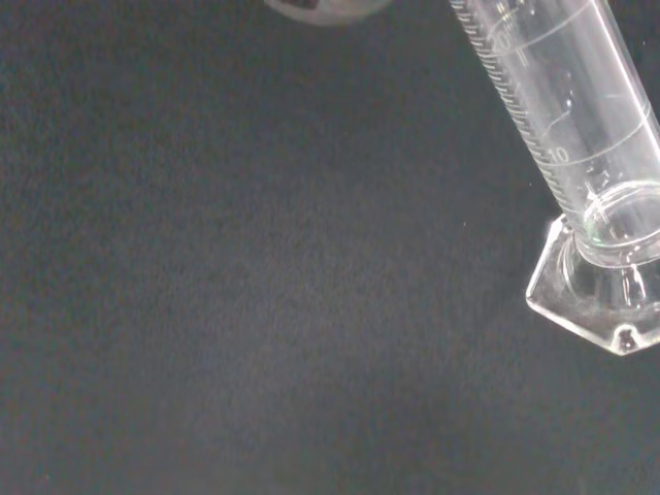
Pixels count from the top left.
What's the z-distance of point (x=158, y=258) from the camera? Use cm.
30.9
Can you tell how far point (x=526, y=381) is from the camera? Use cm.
38.4
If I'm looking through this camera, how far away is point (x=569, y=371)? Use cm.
38.8
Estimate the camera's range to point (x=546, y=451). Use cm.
40.7
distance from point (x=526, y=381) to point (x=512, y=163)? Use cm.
13.9
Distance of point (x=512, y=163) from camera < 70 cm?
yes
